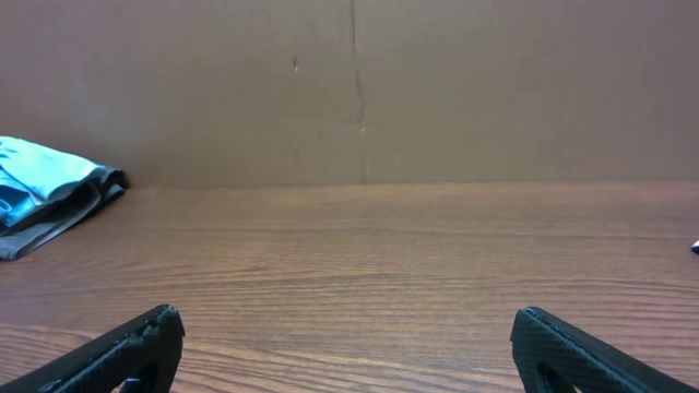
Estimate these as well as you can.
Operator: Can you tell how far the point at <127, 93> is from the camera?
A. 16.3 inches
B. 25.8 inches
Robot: B.
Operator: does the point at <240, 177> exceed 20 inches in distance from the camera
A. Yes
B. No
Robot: A.
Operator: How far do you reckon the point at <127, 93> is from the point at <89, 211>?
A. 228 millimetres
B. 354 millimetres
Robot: A.
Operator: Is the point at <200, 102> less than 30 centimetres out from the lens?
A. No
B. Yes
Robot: A.
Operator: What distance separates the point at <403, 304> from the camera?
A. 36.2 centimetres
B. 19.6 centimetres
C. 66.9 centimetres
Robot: A.
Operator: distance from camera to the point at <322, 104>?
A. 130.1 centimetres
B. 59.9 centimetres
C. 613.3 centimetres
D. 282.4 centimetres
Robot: B.
